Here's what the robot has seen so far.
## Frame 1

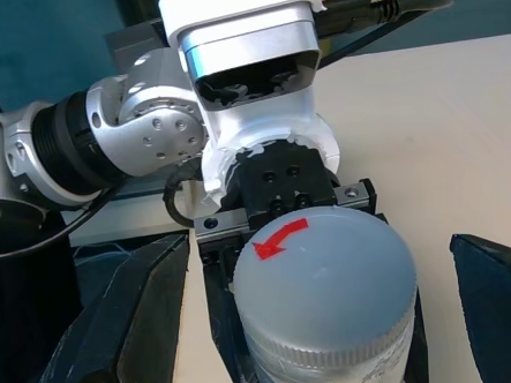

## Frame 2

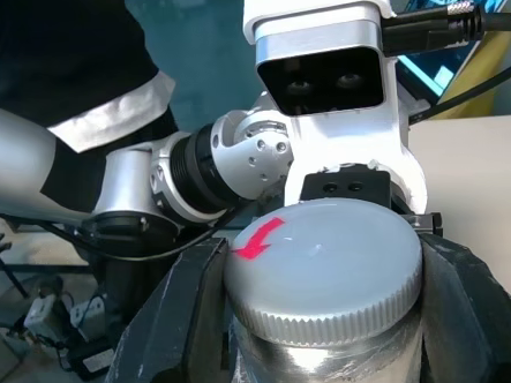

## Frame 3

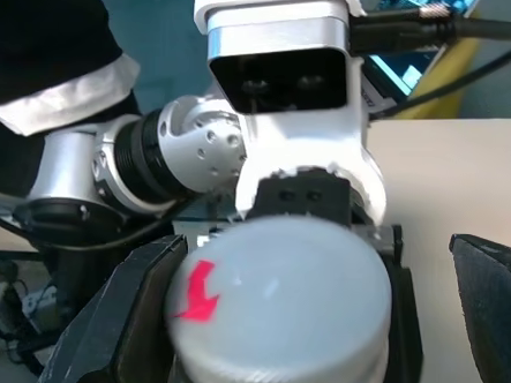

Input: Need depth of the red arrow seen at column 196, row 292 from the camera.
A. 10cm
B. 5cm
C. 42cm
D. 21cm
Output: A
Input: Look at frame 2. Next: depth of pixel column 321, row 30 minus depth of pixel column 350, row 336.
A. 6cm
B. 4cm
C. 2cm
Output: A
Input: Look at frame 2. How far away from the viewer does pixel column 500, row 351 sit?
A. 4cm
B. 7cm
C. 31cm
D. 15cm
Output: B
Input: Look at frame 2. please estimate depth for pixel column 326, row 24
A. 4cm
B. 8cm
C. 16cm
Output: C
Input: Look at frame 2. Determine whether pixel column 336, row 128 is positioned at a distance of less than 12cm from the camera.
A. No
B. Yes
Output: A
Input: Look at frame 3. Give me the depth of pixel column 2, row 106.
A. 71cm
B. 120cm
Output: A
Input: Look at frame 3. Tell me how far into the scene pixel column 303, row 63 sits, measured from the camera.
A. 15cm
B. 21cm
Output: A
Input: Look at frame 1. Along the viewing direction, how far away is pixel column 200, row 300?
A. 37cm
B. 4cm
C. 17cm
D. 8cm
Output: A
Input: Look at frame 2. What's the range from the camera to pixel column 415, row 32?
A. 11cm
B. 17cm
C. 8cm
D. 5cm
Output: B
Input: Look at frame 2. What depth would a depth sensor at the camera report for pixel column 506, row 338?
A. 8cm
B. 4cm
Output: A
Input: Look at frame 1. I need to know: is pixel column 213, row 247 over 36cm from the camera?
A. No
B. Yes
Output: A
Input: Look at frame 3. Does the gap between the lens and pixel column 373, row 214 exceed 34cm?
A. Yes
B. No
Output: B
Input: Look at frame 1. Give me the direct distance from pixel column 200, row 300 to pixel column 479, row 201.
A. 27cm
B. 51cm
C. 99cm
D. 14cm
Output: A
